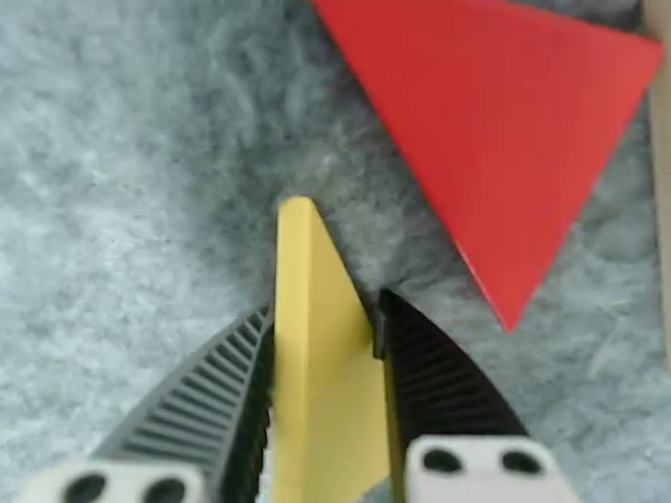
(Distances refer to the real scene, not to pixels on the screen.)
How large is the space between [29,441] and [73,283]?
0.225ft

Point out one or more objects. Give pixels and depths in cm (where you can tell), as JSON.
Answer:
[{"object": "yellow triangle", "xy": [315, 398]}, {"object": "red triangle", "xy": [504, 126], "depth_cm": 9.0}]

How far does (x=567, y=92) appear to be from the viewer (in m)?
0.09

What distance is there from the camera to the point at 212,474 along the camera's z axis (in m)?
0.07

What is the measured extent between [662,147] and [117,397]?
0.487ft

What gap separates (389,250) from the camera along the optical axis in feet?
0.37

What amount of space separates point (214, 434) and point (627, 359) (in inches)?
4.60

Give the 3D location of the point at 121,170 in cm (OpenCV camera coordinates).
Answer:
(-4.4, -1.7, 9.7)

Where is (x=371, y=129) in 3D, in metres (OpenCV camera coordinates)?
(0.008, -0.025, 0.095)

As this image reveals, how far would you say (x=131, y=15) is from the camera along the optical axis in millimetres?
82

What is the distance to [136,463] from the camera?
7.6 cm

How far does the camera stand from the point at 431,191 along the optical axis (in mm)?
96

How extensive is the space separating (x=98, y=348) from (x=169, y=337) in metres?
0.02

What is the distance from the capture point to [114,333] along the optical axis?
0.400 feet

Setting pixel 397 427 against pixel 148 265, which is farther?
pixel 148 265

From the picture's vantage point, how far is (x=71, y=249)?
107 millimetres

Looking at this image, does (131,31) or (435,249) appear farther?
(435,249)

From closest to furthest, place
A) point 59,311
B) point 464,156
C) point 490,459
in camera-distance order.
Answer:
point 490,459 < point 464,156 < point 59,311
